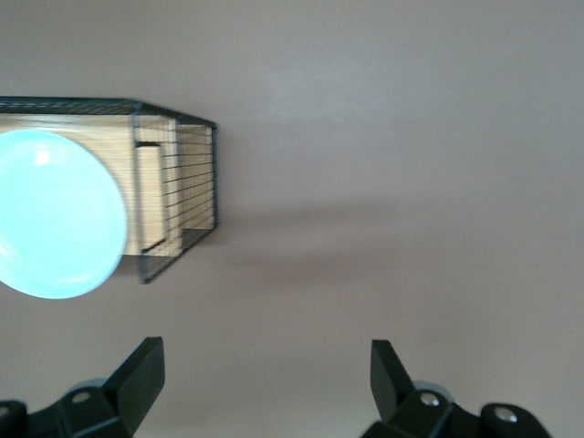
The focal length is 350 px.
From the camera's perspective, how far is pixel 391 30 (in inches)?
19.02

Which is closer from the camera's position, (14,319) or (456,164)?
(456,164)

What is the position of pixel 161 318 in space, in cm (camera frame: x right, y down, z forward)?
(-22.2, 16.6, 59.1)

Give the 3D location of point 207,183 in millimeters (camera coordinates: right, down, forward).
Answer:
(-124, -52, 506)

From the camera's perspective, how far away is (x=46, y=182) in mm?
381

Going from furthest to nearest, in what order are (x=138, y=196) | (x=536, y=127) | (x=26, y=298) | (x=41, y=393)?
(x=41, y=393) > (x=26, y=298) > (x=536, y=127) > (x=138, y=196)

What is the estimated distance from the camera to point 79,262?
0.40 metres

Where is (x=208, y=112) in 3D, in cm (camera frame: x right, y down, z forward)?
(-12.6, -15.9, 51.9)

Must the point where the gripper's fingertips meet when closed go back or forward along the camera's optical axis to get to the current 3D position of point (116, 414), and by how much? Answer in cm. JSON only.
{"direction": "back", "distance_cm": 5.5}

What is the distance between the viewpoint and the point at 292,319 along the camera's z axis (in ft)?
1.90

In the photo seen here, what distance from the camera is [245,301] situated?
57.6 centimetres

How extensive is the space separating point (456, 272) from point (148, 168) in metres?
0.46

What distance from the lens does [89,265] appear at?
0.40 metres

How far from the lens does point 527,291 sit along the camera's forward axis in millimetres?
547

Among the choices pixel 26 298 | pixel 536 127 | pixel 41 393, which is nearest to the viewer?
pixel 536 127

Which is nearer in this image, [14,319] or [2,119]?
[2,119]

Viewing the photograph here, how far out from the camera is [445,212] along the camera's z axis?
20.82 inches

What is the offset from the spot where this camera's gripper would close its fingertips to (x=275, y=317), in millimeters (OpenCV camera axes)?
(-21, 99, 415)

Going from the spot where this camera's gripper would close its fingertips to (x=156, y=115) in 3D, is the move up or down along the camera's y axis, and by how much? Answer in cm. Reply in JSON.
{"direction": "up", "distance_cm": 15.9}

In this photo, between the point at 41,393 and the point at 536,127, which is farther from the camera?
the point at 41,393

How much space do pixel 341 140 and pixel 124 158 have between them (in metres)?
0.29

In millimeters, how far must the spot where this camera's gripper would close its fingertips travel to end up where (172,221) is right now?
265

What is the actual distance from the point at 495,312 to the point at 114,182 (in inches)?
22.59

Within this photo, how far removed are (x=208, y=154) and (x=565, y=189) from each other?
20.60 inches

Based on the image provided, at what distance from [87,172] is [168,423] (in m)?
0.49

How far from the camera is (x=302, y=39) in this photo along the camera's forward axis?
492 millimetres

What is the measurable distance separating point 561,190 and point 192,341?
623 mm
